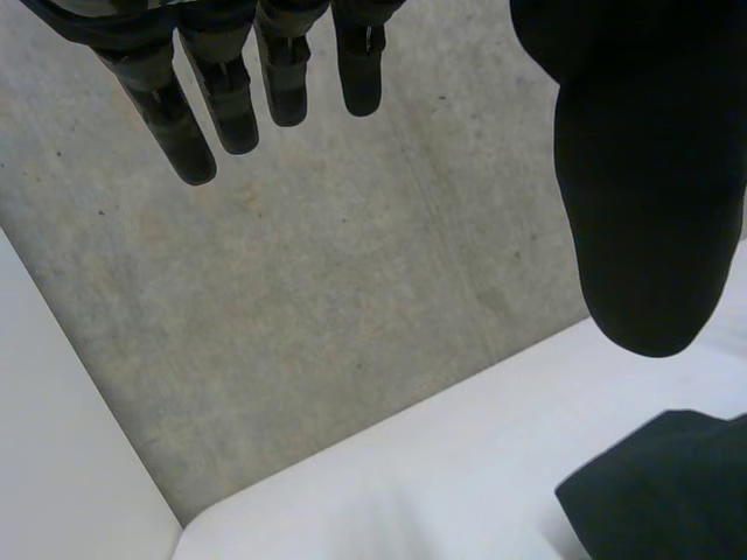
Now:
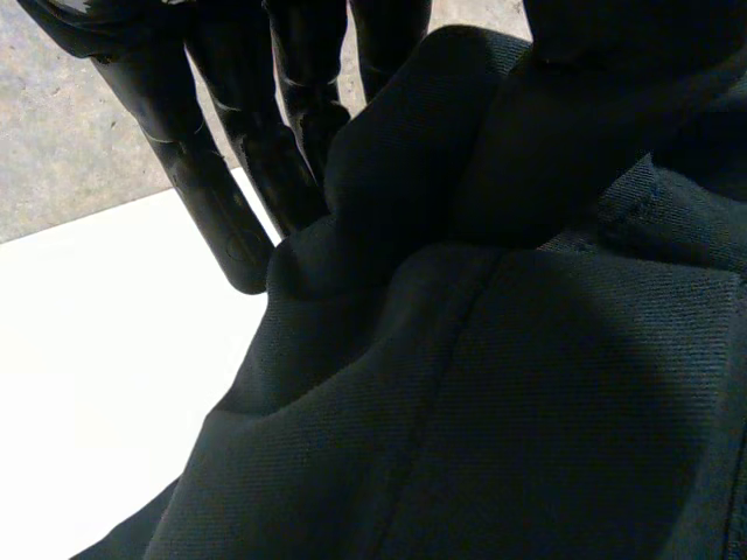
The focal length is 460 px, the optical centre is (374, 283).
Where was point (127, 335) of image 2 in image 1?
out of view
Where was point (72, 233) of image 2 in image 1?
[334, 462]
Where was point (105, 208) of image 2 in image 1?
[352, 433]
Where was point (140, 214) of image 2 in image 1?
[385, 440]
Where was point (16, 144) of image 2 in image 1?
[293, 392]
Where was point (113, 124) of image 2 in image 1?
[359, 366]
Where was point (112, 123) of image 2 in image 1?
[358, 365]
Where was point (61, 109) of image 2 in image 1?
[324, 361]
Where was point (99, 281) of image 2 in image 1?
[379, 518]
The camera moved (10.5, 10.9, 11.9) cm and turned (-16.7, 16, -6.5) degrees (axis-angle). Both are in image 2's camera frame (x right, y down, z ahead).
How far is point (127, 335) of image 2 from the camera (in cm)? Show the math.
Same point in image 1: out of view, so can't triangulate
Depth by eye ~ 40.1 cm
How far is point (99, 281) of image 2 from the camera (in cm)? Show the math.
Same point in image 1: (379, 518)
Lens distortion: small
Without the rotation = (379, 518) rotated by (16.7, -16, 6.5) degrees = (235, 365)
Parallax in x = 235 - 99 = 136 px
Pixels from centre = 235 - 374 = -139 px
Depth = (focal length * move right - pixels from centre * move ahead) / parallax = (460 * 10.5 - (-139) * 11.9) / 136 = (4830 - (-1654.1)) / 136 = 6484.1 / 136 = 47.7 cm
